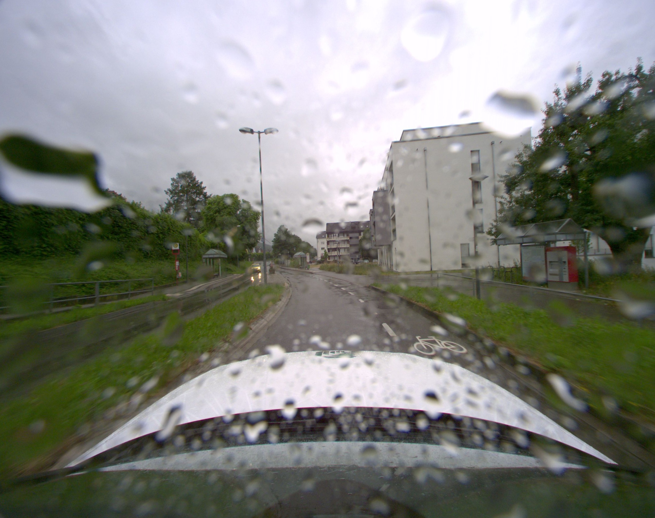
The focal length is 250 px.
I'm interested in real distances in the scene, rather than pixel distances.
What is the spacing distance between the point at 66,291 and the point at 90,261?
4.36 metres

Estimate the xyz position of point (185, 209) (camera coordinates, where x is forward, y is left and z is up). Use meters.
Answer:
(59.01, 35.19, 11.52)

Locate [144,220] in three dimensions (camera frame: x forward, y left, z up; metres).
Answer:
(18.72, 14.35, 2.80)

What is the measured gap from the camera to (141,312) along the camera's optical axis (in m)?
9.78

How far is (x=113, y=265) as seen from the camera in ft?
43.8

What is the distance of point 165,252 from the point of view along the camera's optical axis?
2150cm

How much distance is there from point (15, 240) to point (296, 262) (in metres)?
43.8

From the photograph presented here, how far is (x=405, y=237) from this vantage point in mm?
25191

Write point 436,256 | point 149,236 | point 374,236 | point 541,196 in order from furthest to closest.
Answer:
1. point 374,236
2. point 436,256
3. point 149,236
4. point 541,196

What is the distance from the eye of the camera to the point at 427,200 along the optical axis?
25.0 meters

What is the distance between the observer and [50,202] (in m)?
11.4

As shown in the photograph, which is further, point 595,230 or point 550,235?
point 595,230

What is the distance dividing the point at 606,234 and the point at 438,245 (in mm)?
12407

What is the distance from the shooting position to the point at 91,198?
13.5 m

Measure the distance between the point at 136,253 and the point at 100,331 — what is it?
485 inches

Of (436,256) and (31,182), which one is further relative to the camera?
(436,256)

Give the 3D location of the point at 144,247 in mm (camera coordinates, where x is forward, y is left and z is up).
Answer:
(18767, 14384, 786)

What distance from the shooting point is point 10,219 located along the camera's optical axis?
31.9ft

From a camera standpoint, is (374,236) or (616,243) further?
(374,236)

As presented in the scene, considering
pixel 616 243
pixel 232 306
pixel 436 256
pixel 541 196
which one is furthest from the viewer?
pixel 436 256

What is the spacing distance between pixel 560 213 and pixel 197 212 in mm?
63119

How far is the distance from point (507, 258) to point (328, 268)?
22133mm

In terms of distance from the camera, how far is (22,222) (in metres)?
10.0
